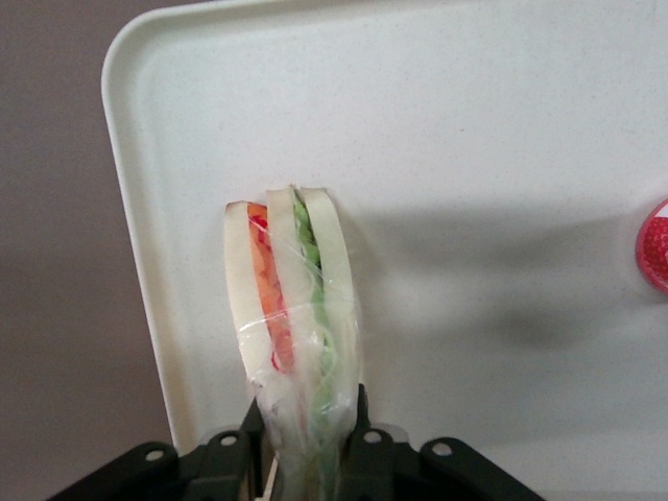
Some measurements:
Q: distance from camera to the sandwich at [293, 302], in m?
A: 0.141
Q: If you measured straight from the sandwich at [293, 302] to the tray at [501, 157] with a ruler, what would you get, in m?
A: 0.111
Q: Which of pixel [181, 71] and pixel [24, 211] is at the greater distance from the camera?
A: pixel [24, 211]
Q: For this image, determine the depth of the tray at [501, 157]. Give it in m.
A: 0.176
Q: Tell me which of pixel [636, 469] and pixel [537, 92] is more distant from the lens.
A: pixel [636, 469]
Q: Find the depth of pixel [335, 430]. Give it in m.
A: 0.125
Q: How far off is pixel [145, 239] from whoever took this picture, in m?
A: 0.193
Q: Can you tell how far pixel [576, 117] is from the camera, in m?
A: 0.169
